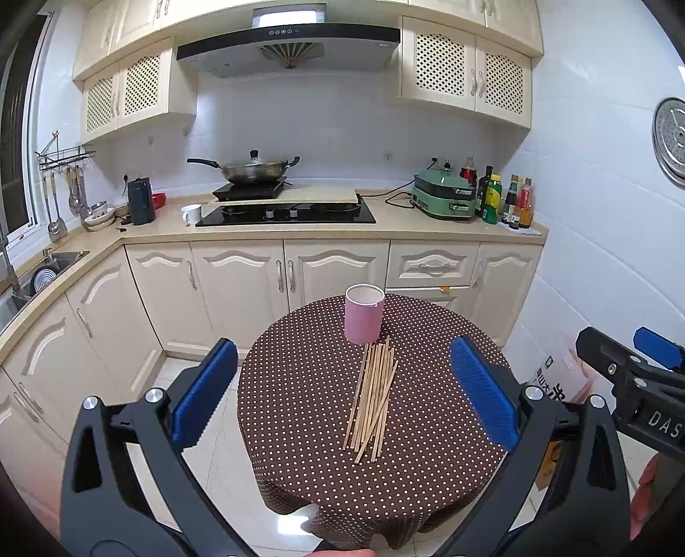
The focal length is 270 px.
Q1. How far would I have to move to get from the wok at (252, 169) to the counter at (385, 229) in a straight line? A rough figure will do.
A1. Close to 613 millimetres.

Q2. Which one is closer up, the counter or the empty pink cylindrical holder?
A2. The empty pink cylindrical holder is closer.

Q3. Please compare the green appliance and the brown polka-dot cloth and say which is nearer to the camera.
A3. The brown polka-dot cloth is closer to the camera.

